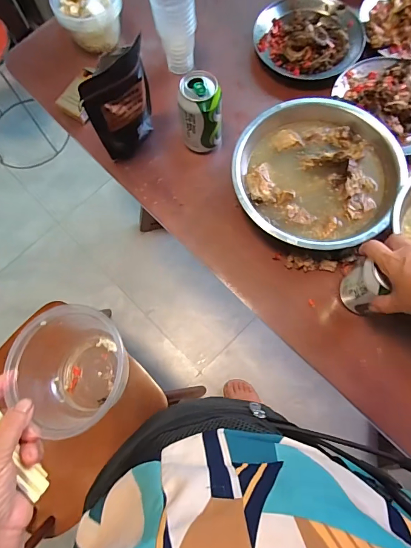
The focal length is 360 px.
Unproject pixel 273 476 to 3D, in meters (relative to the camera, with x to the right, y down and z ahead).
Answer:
(0.046, 0.138, 0.244)

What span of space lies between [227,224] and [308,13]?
45.1cm

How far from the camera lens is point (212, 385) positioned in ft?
3.964

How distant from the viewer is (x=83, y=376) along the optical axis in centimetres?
39.1

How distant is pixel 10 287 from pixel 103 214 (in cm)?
43.2

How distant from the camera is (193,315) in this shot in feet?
4.310

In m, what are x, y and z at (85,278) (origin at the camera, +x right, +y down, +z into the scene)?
(-0.455, 0.017, 1.360)

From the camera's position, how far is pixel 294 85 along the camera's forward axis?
638mm

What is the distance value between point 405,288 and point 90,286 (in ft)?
3.851

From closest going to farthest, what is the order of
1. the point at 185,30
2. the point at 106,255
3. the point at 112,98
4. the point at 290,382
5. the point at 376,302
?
the point at 376,302 → the point at 112,98 → the point at 185,30 → the point at 290,382 → the point at 106,255

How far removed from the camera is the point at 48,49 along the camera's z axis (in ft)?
2.236

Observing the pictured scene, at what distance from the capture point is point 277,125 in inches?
23.74

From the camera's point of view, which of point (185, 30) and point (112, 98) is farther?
point (185, 30)

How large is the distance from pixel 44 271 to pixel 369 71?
119.3 centimetres

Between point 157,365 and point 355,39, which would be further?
point 157,365

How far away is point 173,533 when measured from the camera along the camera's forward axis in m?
0.205

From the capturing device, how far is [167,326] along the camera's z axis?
4.244 ft

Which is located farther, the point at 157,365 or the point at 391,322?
the point at 157,365

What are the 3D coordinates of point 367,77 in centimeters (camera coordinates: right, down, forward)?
(27.9, -33.8, 61.9)

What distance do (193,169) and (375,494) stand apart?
514mm

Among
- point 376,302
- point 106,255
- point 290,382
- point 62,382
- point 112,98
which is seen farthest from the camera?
point 106,255

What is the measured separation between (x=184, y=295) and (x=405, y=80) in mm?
923

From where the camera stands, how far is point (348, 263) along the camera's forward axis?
0.534 meters
